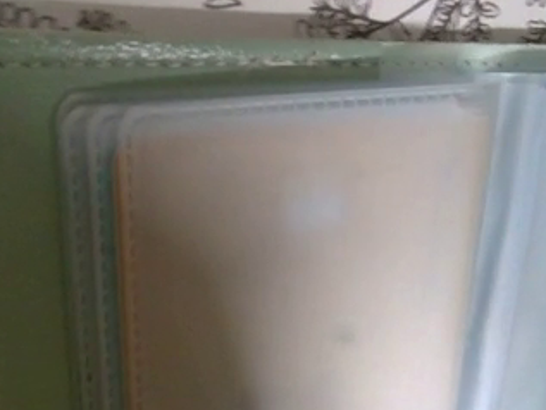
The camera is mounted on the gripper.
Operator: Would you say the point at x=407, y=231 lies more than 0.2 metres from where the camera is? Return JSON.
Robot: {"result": false}
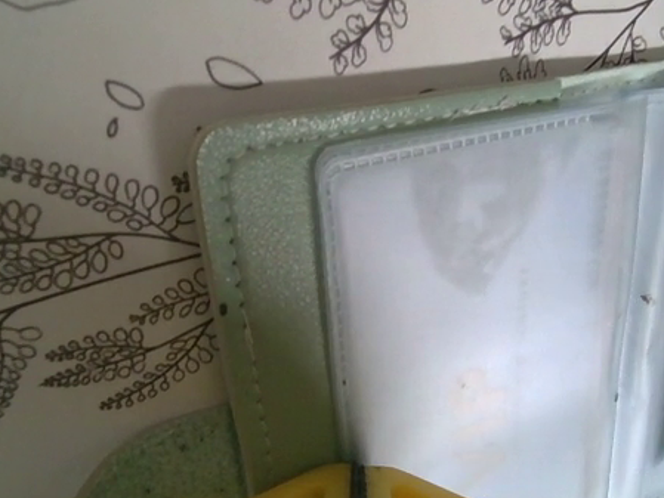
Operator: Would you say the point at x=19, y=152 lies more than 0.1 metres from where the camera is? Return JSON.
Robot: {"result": false}
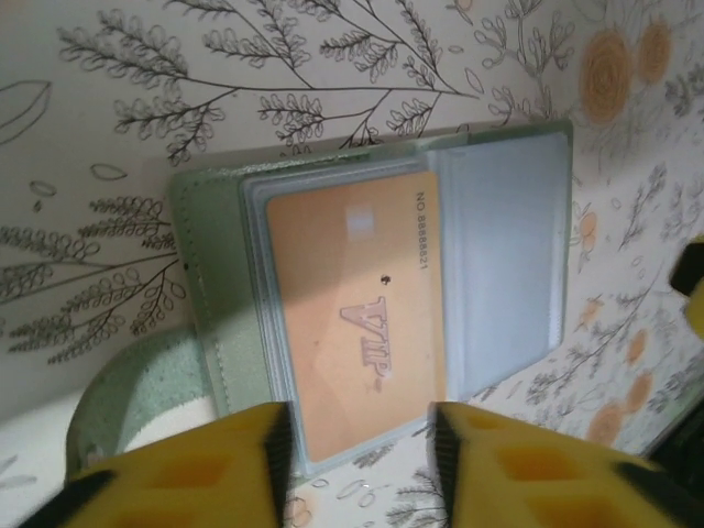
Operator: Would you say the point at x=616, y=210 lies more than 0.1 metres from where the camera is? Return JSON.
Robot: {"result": true}
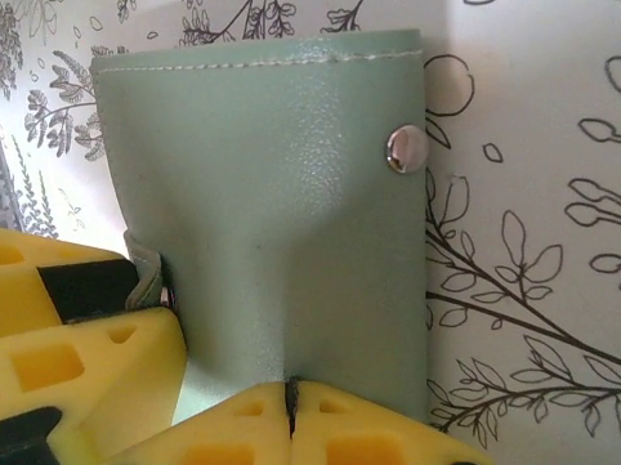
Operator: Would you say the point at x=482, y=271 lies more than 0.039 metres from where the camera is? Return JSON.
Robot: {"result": true}
